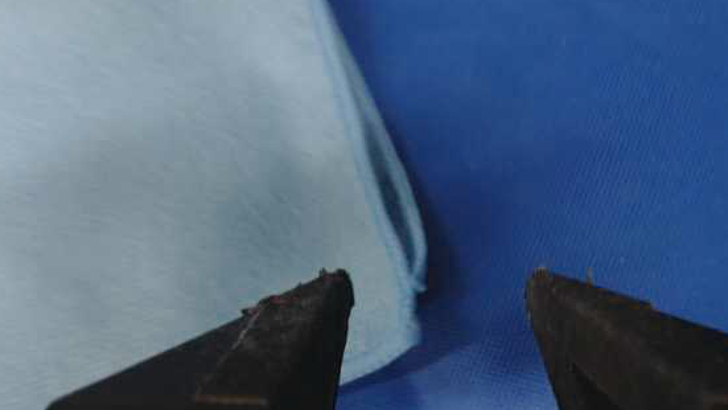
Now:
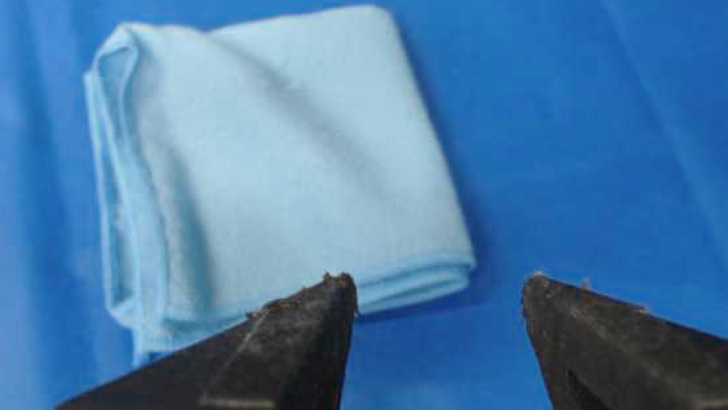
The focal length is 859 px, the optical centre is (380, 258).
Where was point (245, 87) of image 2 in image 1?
out of view
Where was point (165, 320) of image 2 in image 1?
out of view
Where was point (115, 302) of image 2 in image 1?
out of view
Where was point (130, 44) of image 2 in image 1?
out of view
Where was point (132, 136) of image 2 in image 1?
out of view
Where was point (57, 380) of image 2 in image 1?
out of view
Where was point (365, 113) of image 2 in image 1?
out of view
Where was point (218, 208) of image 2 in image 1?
out of view
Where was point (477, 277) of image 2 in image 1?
out of view
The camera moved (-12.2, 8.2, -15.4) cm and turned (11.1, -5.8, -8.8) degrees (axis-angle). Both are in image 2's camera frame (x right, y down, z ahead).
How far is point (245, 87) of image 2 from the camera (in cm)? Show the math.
Match in image 1: out of view, so can't triangulate
Depth by eye: about 38.4 cm
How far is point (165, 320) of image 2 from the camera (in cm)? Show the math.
Match in image 1: out of view, so can't triangulate
Depth by eye: about 33.9 cm
